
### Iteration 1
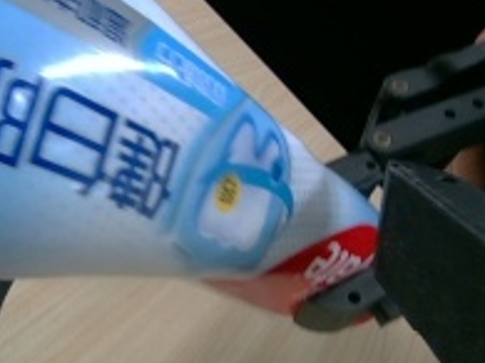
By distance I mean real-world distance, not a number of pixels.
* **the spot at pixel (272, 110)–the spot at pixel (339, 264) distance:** 37.3 cm
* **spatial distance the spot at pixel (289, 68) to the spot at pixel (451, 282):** 120.3 cm

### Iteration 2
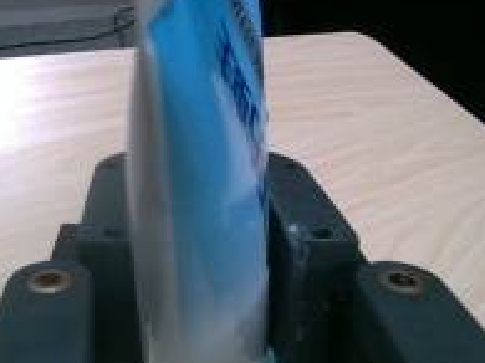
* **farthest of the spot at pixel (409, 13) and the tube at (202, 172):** The spot at pixel (409, 13)
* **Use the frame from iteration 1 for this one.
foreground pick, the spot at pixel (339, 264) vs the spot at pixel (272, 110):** The spot at pixel (339, 264)
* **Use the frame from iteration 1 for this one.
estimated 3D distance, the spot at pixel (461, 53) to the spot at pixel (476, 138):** 2.9 cm
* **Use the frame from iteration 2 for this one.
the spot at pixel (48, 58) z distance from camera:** 37.0 cm
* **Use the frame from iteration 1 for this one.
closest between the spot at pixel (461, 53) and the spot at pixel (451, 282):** The spot at pixel (451, 282)
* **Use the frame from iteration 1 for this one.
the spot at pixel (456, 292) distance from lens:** 8.5 cm
